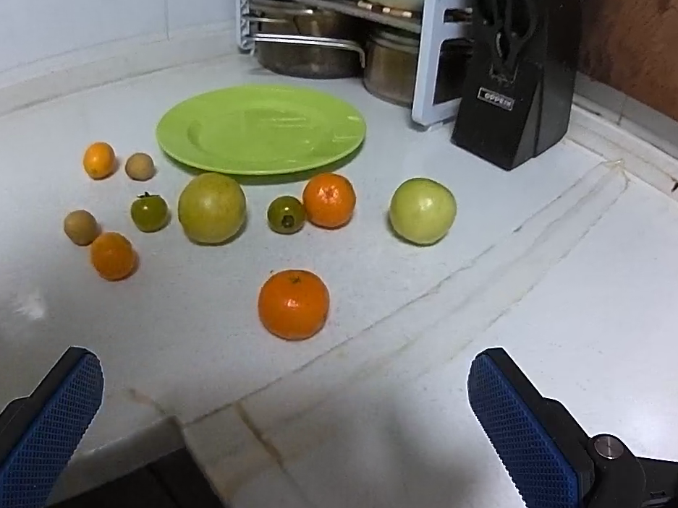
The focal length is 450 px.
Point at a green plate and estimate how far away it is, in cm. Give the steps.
Location: (241, 129)
Edge pixels: (156, 130), (365, 130)
Size in pixels = 365 - 156 = 209 px
Real size ≈ 21.7 cm
Depth = focal length × real size / size in pixels = 450 × 21.7 / 209 = 46.7 cm
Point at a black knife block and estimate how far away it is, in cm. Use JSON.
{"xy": [514, 113], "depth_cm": 40.0}
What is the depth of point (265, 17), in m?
0.609
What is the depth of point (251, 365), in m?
0.243
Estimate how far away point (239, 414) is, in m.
0.217
